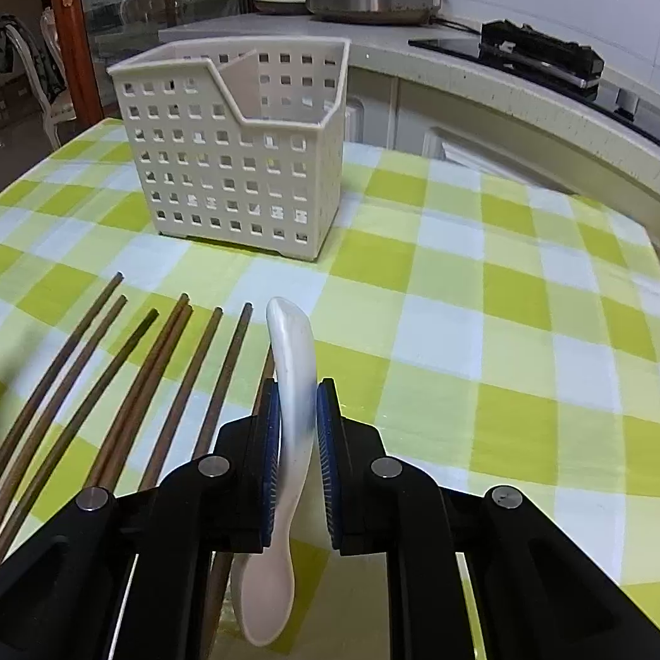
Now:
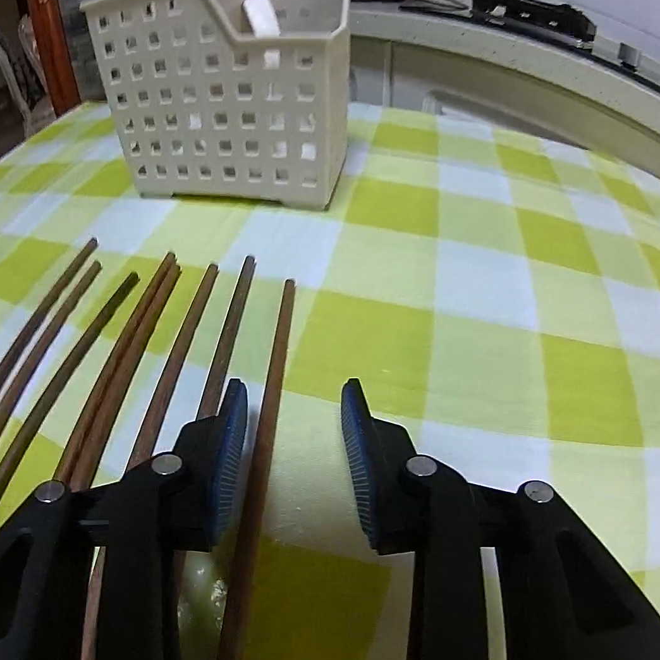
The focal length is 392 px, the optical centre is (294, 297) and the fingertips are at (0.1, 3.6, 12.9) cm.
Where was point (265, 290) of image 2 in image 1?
[258, 334]
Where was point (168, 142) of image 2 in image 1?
[184, 195]
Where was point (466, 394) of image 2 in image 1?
[407, 429]
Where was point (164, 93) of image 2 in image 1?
[181, 155]
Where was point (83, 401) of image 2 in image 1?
[114, 414]
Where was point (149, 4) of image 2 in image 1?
[169, 80]
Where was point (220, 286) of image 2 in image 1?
[223, 327]
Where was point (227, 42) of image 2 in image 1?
[235, 122]
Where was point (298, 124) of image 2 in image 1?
[292, 194]
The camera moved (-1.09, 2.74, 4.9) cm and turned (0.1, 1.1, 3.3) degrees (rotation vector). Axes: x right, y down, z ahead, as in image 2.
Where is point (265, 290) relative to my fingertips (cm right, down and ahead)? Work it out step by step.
Match in image 1: (258, 334)
Lens distortion: small
Corrected for the turn = (258, 334) rotated by (-0.1, -1.1, -3.3) degrees = (253, 337)
Parallax in y = 337 − 290 = 47 px
Pixels from centre = 337 − 297 = 40 px
Depth = (focal length × move down − pixels from centre × move ahead) ÷ parallax = (392 × 2.74 − 40 × 4.9) ÷ 47 = (1074.08 − 196) ÷ 47 = 878.08 ÷ 47 = 18.7 cm
Right of the camera = (x − centre x) × depth ÷ focal length = (265 − 294) × 18.7 ÷ 392 = -1.4 cm
Down from the camera = (y − centre y) × depth ÷ focal length = (290 − 297) × 18.7 ÷ 392 = -0.3 cm
From the fingertips = (right, down, depth) − fingertips = (-1.4, -0.3, 18.7) − (0.1, 3.6, 12.9) = (-1.5, -3.9, 5.8) cm
Between the fingers? no
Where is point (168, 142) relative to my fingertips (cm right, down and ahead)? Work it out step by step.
Match in image 1: (184, 195)
Lens distortion: too large to triangulate
Estimated depth ≈ 22.3 cm
Right of the camera ≈ -7.9 cm
Down from the camera ≈ -9.7 cm
From the fingertips = (right, down, depth) − fingertips = (-7.9, -9.7, 22.3) − (0.1, 3.6, 12.9) = (-8.0, -13.3, 9.4) cm
Between the fingers? no
